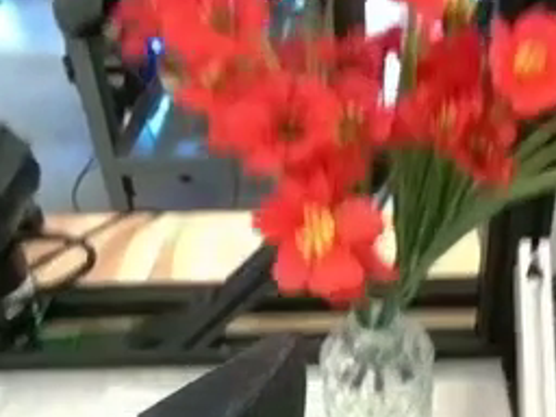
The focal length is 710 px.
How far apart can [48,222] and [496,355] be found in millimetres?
418

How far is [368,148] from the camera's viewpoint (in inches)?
9.07

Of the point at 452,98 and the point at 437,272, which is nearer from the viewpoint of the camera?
the point at 452,98

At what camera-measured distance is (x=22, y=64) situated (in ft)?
10.191

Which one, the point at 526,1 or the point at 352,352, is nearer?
the point at 526,1

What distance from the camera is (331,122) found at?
22.4 centimetres

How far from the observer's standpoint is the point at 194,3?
0.757 feet

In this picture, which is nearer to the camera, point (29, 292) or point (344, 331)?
point (344, 331)

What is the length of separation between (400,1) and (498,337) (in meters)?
0.297

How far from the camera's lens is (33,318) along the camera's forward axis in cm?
53.7

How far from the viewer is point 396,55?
0.233m

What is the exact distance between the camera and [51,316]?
55.2 centimetres

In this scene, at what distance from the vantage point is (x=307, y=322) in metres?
0.509

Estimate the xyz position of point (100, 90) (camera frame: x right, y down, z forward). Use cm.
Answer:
(-42.3, -29.0, 186.2)

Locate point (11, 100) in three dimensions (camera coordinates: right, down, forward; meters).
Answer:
(-0.953, -0.391, 2.820)

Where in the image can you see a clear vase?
(374, 398)

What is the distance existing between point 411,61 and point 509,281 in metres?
0.241

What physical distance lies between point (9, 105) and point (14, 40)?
26.27 inches
